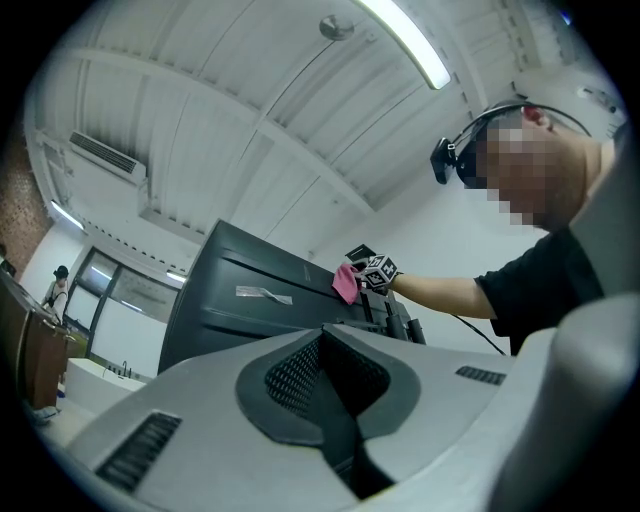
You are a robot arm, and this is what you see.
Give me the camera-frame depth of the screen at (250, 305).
The depth is 268 millimetres.
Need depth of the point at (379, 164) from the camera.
Depth: 1347 millimetres.
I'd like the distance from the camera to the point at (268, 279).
About 334 millimetres.
